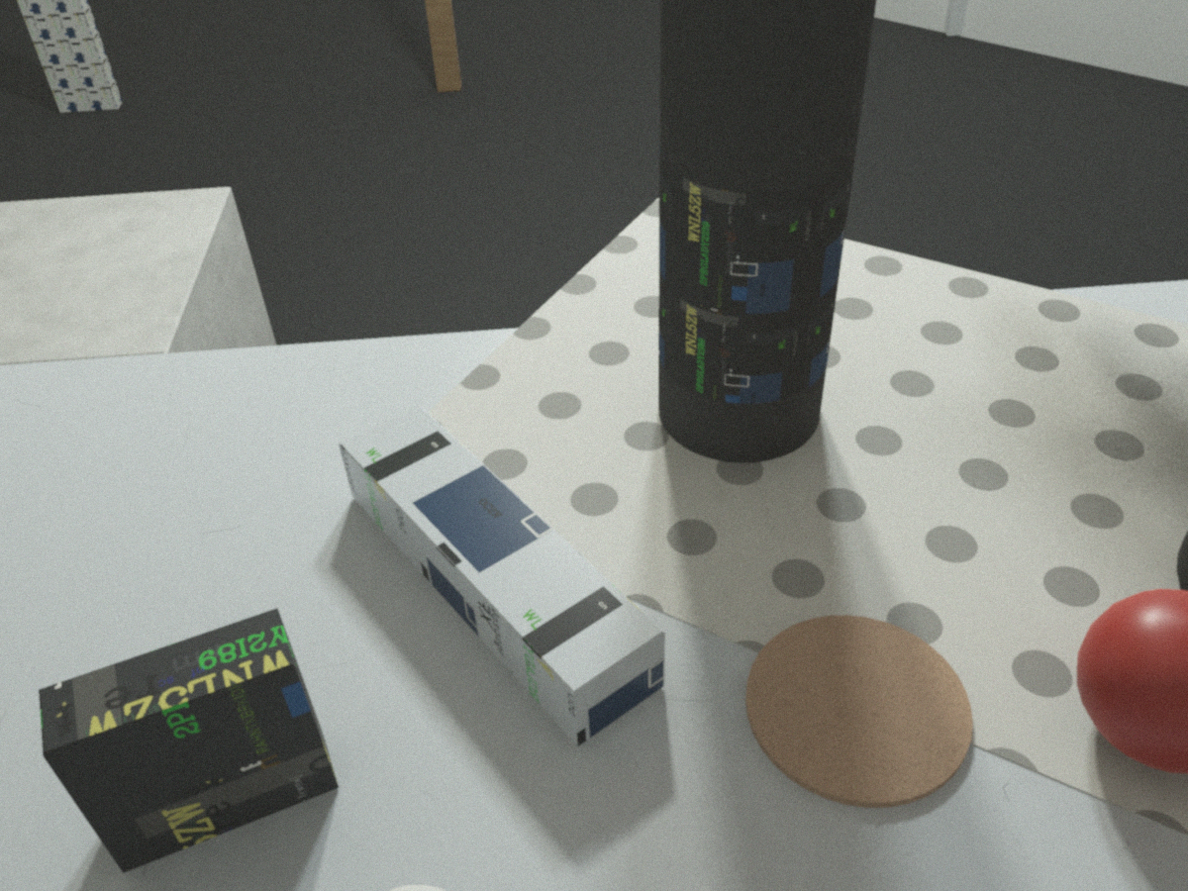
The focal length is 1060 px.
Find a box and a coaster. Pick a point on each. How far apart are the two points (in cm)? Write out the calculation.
Box: at (507, 573), depth ≈ 45.1 cm
Coaster: at (858, 711), depth ≈ 43.3 cm
Offset in the image plane ≈ 15.4 cm
Depth offset = 45.1 - 43.3 = 1.8 cm
Distance = sqrt(offset in the image plane^2 + depth offset^2) = sqrt(15.4^2 + 1.8^2) = 15.5 cm
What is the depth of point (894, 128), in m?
2.822
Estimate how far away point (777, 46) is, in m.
0.408
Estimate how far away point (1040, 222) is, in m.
2.437
